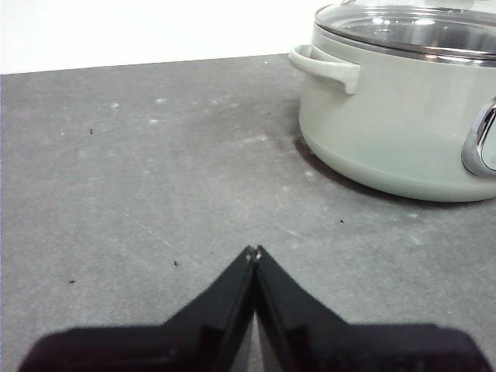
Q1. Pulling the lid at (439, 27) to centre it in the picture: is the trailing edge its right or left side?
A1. right

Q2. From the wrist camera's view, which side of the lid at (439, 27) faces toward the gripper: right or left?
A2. left

